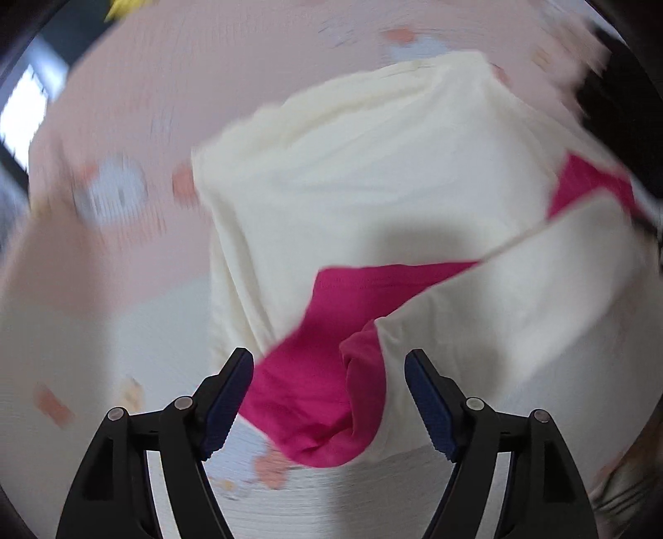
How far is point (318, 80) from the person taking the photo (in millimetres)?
254

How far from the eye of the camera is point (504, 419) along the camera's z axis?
61 mm

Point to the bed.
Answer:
[124, 125]

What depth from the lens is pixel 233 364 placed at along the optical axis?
0.304 ft

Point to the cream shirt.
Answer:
[373,174]

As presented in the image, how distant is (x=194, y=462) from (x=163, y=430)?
1.7cm

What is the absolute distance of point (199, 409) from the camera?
6.5 cm

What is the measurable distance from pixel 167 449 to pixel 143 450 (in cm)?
2.5

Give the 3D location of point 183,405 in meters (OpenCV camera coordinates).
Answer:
(-0.047, 0.041, 0.065)

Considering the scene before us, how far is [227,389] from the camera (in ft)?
0.262

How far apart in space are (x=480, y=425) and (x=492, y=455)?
13 mm

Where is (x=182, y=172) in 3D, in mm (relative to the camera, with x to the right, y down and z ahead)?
(-185, -133, 263)

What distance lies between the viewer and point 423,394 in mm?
87

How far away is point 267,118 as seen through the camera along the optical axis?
0.833 ft

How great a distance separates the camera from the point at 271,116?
0.832 feet
